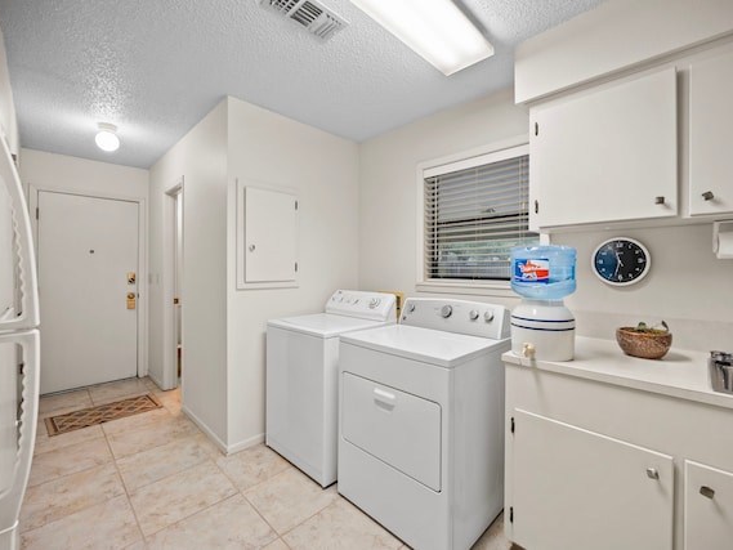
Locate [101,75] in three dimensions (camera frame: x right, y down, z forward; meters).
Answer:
(-1.63, -1.23, 2.17)

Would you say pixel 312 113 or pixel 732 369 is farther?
pixel 312 113

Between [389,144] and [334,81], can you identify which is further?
[389,144]

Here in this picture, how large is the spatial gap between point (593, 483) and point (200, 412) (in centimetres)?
272

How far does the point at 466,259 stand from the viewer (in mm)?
2437

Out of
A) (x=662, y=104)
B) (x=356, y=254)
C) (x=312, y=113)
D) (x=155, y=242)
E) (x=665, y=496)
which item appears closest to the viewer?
(x=665, y=496)

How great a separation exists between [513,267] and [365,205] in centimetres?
181

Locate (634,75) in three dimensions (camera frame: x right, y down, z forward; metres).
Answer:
(1.17, -0.87, 1.42)

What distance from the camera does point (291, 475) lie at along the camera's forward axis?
2.17 metres

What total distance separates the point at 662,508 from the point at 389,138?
110 inches

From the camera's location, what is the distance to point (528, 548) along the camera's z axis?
1.46m

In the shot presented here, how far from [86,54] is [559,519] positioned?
3291 millimetres

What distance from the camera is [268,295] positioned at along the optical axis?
2.60 m

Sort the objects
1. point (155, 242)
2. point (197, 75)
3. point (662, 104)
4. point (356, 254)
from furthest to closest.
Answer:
point (155, 242)
point (356, 254)
point (197, 75)
point (662, 104)

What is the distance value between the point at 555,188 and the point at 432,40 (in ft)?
3.21

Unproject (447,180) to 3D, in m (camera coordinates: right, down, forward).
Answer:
(0.62, -0.72, 2.55)

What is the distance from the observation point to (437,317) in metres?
2.13

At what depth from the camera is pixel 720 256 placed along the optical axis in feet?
4.17

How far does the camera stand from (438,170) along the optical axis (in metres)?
2.54

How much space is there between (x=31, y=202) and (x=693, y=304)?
5262mm

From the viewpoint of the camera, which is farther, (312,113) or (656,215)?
(312,113)

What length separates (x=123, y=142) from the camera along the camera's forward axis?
3288 millimetres

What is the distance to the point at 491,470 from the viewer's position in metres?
1.69
